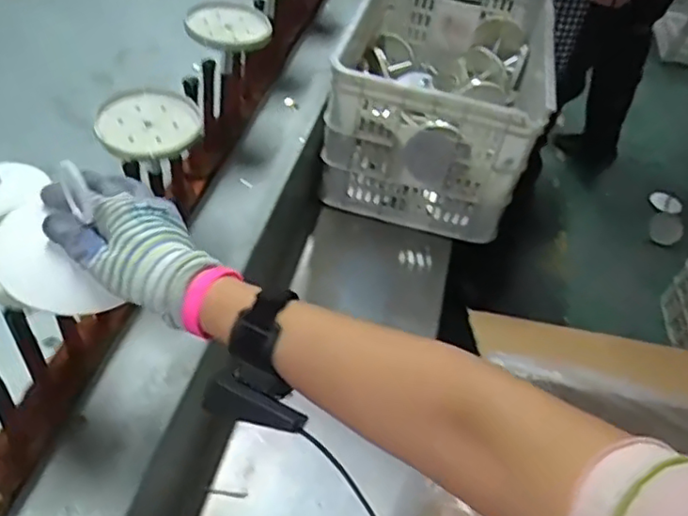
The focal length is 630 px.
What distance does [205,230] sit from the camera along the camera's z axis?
835mm

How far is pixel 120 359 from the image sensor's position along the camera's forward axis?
672mm

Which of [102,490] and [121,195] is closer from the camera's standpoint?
[121,195]

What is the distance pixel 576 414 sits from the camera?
0.324 metres

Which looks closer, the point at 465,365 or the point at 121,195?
the point at 465,365

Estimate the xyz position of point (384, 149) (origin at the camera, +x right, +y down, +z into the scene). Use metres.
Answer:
(0.068, -0.179, 1.036)

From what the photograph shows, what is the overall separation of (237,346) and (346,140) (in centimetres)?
67.1

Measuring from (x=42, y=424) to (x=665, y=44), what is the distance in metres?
2.698

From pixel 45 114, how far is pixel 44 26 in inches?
9.41

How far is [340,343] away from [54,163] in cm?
66.6

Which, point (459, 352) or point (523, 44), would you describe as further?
point (523, 44)

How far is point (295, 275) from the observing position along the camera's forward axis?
1.031 metres

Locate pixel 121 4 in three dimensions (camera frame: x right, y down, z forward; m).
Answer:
(-0.410, -0.468, 1.143)

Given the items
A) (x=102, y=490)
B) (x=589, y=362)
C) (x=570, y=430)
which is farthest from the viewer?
(x=589, y=362)

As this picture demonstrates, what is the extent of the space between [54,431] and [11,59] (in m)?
0.708

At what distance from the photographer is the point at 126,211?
463 millimetres

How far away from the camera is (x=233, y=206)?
86.1 cm

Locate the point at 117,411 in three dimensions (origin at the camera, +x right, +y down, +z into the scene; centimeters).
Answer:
(-23.2, 15.7, 64.0)

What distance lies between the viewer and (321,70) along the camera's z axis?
1.091 m

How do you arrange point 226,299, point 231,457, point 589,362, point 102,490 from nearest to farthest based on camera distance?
point 226,299 < point 102,490 < point 231,457 < point 589,362

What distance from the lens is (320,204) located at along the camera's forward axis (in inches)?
45.15

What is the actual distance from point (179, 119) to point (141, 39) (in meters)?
0.494

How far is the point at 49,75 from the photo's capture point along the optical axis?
1.020 metres
